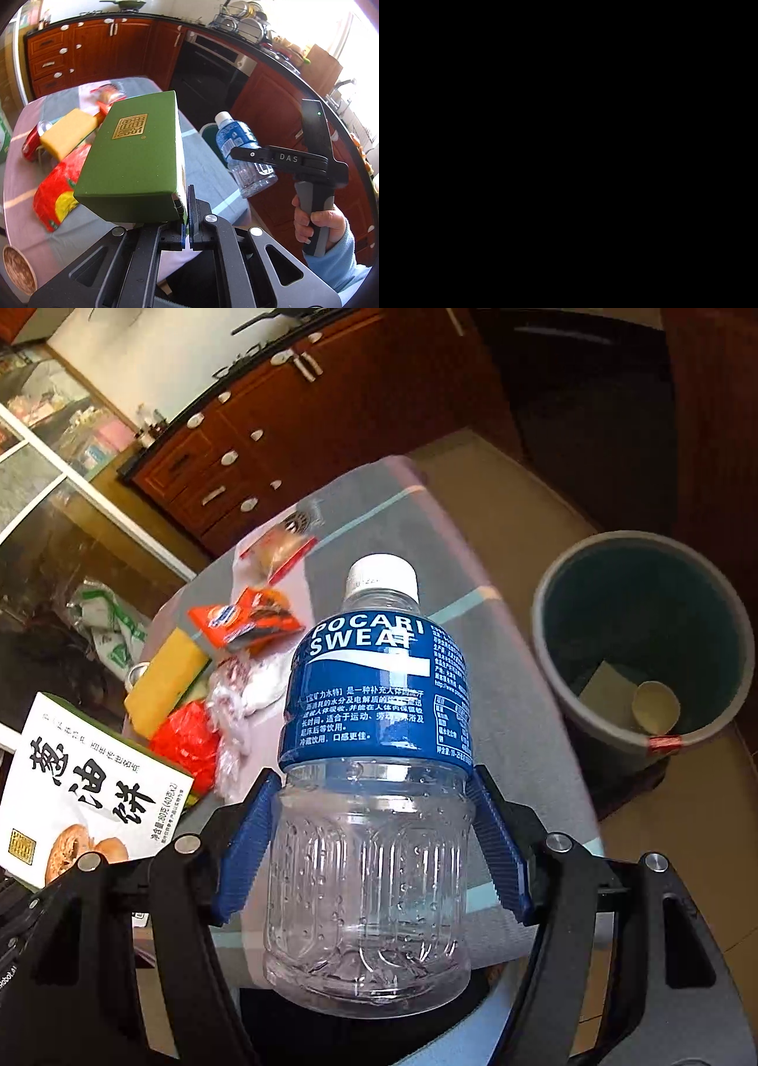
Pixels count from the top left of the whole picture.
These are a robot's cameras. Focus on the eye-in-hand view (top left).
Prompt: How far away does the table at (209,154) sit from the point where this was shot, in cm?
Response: 38.2 cm.

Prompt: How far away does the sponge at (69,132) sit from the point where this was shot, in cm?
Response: 19.9 cm.

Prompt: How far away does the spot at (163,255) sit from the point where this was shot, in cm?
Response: 20.4 cm.

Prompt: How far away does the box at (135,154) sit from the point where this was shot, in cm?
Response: 7.2 cm.

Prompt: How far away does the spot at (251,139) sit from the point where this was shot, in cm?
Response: 21.2 cm.

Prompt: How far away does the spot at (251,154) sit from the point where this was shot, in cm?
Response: 18.3 cm.

